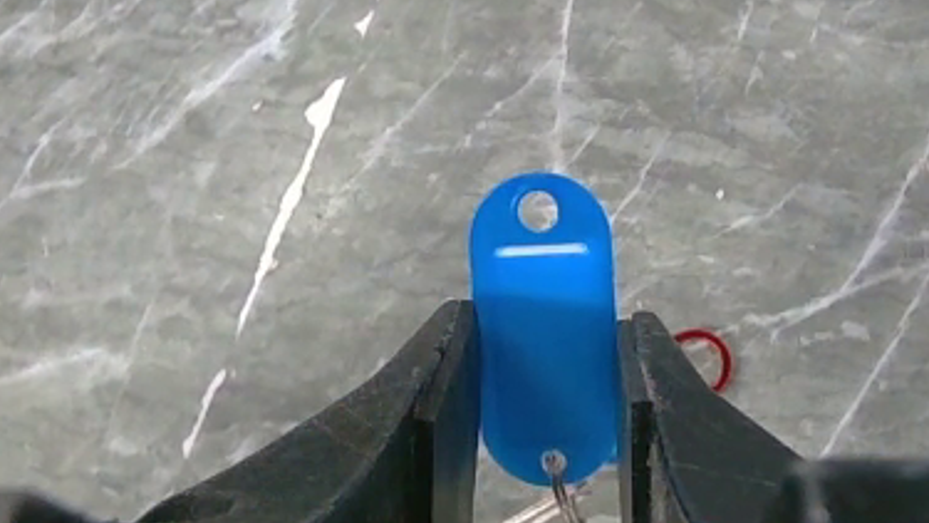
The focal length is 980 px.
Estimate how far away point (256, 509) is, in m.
0.074
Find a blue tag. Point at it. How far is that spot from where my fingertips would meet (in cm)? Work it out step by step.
Where the fingertips would meet: at (570, 321), depth ≈ 14.9 cm
Blue tag: at (541, 281), depth ≈ 14.7 cm
Forward = object depth - fingertip depth = 14.7 - 14.9 = -0.2 cm
Right of the fingertips ≈ -0.4 cm
Down from the fingertips ≈ -0.6 cm
Straight-line distance = √(forward² + right² + down²) = √((-0.2)² + (-0.4)² + (-0.6)²) = 0.7 cm
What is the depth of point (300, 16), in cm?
37.5
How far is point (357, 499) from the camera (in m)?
0.077
